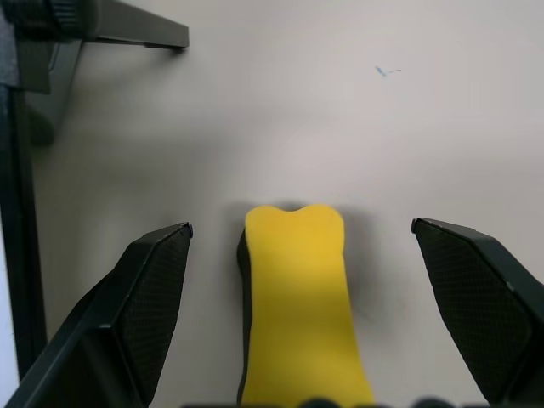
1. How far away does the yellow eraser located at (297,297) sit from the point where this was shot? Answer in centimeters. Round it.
~11 centimeters
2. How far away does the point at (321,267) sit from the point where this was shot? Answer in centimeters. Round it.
~11 centimeters
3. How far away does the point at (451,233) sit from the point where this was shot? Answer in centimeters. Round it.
~8 centimeters
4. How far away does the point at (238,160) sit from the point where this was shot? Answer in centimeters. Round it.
~13 centimeters
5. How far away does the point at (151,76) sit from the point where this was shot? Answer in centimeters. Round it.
~14 centimeters
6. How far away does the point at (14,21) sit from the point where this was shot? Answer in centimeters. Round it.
~7 centimeters
